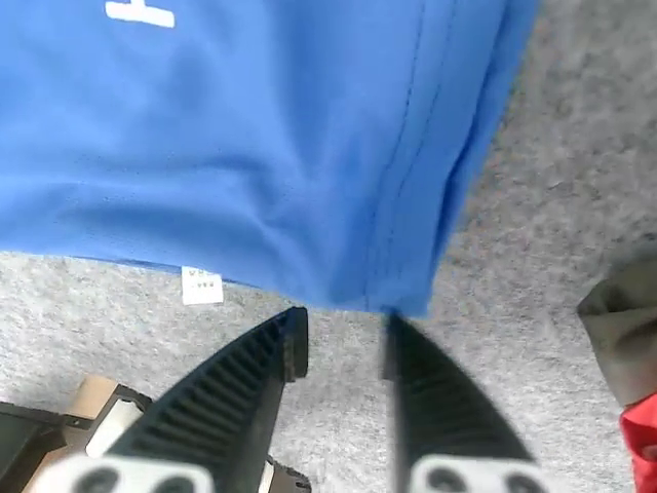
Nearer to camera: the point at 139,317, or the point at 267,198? the point at 267,198
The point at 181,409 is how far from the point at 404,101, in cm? approximately 8.9cm
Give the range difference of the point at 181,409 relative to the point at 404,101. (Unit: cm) approximately -2.9cm
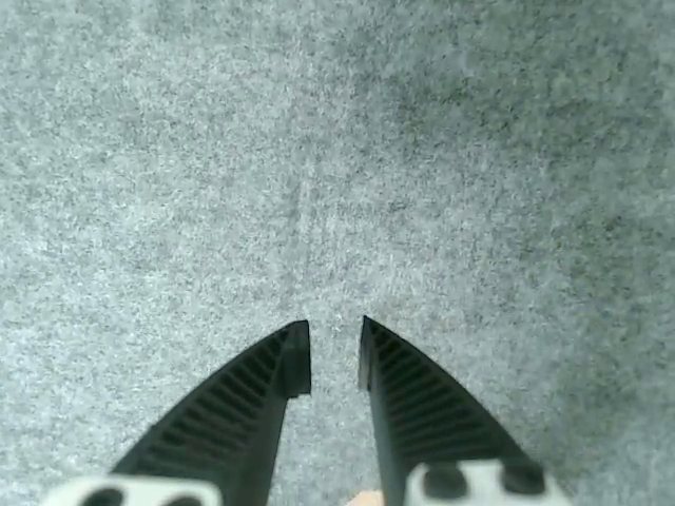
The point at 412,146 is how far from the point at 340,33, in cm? approximately 5.0cm
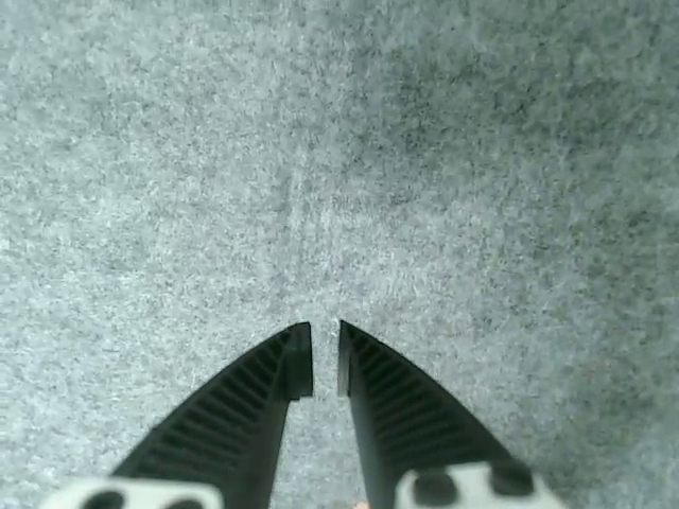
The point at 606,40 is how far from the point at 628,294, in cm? approximately 9.9cm
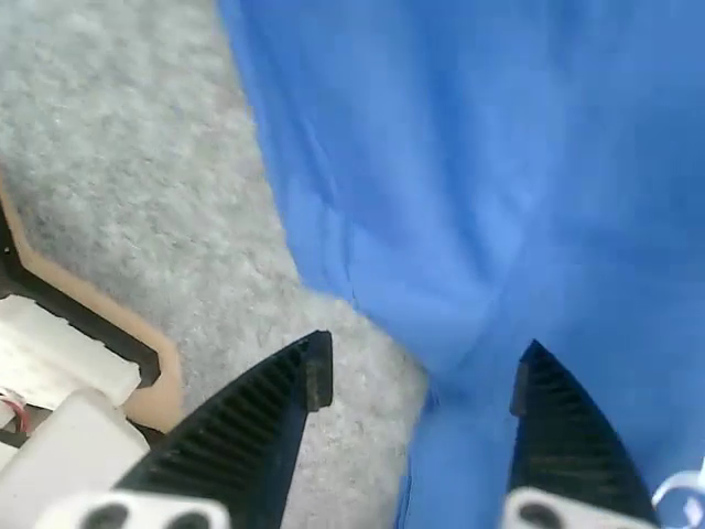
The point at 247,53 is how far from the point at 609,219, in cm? approximately 10.6cm
